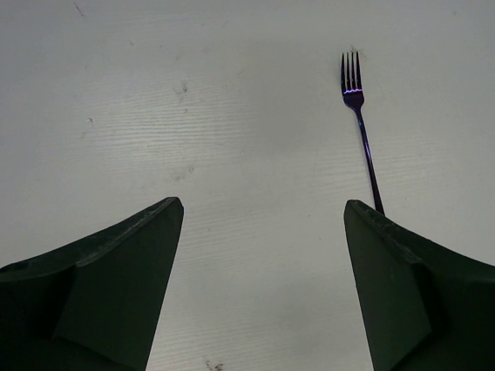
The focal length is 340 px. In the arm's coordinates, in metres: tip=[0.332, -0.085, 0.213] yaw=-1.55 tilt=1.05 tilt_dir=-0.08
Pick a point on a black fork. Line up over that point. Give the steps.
Black fork: at (351, 81)
Where the gripper would land: (235, 215)
Offset right in the picture ≈ 0.120 m
Offset up in the picture ≈ 0.146 m
Picture right, in the arm's axes = (cos(yaw), sin(yaw)) = (cos(-1.55), sin(-1.55)) = (0.021, -1.000)
Picture up, in the arm's axes = (-sin(yaw), cos(yaw)) = (1.000, 0.021)
Move = offset right × picture right + offset up × picture up = 0.120 × (0.021, -1.000) + 0.146 × (1.000, 0.021) = (0.149, -0.117) m
Goal = tip + move = (0.332, -0.085) + (0.149, -0.117) = (0.481, -0.202) m
Length of the move = √(0.149² + (-0.117)²) = 0.189 m
Lined up already (within 0.02 m)? 0.189 ≥ 0.02, so no
